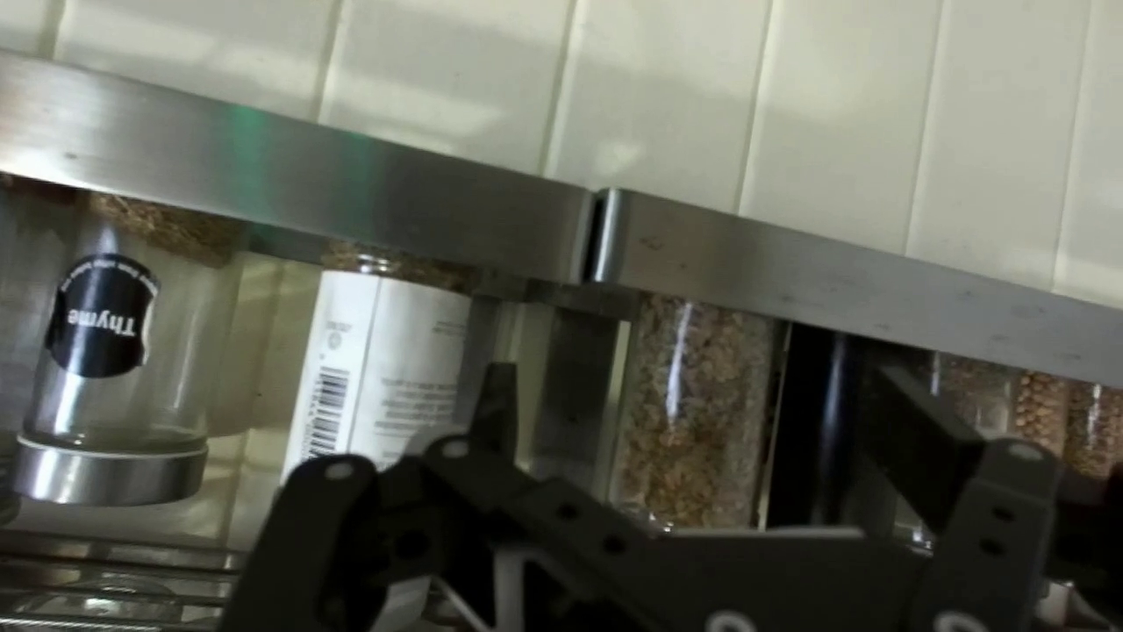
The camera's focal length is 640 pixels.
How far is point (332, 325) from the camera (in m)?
0.162
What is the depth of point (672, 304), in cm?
17.4
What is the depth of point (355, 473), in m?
0.106
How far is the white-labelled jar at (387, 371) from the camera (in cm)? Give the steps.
Real size ≈ 3.9 cm
Edge pixels: (305, 355), (456, 385)
Size in pixels = √((456 - 305)² + (385 - 355)²) = 154 px
Depth = focal length × real size / size in pixels = 640 × 3.9 / 154 = 16.2 cm
